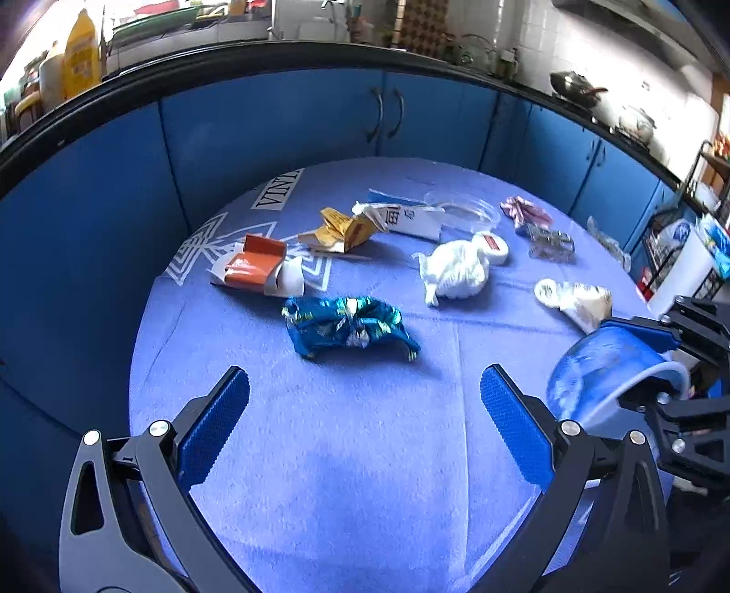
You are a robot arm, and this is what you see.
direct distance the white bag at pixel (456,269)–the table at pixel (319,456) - 15.6 centimeters
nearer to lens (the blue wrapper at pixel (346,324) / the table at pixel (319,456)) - the table
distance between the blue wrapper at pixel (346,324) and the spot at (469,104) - 84.2 centimeters
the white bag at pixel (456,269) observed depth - 20.1 centimeters
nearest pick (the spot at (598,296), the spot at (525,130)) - the spot at (598,296)
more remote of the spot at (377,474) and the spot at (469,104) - the spot at (469,104)
